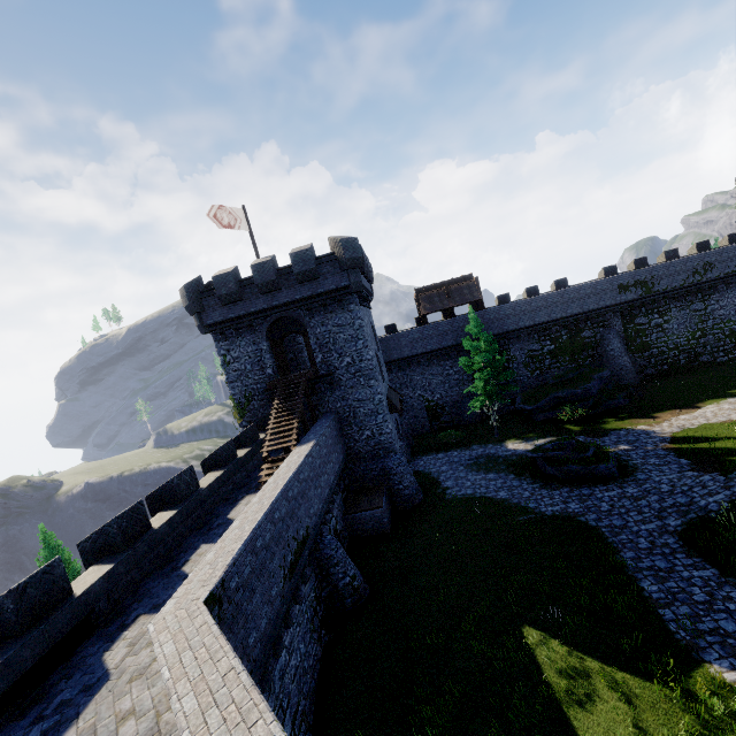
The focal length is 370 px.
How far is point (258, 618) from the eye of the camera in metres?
9.38

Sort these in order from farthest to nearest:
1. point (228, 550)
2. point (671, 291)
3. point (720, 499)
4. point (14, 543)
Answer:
1. point (14, 543)
2. point (671, 291)
3. point (720, 499)
4. point (228, 550)

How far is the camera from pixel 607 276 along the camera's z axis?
37938mm

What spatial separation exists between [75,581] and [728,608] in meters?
19.1

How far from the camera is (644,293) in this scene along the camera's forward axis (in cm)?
3416

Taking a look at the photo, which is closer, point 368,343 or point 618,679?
point 618,679

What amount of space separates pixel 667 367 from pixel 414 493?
2959 centimetres

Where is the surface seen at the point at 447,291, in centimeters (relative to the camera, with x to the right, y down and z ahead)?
(792, -758, 3647)

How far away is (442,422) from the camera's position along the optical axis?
1489 inches

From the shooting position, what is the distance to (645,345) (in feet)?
115

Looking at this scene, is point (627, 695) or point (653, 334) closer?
point (627, 695)

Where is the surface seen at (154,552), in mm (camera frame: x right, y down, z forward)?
(-6807, 5889, 11742)

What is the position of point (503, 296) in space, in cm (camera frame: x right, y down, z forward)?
(1445, -768, 3934)

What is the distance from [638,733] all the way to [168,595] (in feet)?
41.5

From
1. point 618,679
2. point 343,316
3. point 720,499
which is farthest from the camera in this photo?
point 343,316

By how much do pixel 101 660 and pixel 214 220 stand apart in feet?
66.6

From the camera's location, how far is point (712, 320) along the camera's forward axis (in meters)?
34.4

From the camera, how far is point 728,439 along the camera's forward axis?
20641mm

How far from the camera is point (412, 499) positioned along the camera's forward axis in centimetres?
2303

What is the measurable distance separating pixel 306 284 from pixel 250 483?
39.3ft

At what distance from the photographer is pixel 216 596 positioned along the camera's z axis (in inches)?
317

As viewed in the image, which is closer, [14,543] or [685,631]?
[685,631]

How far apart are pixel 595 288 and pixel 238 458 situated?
34.2 m
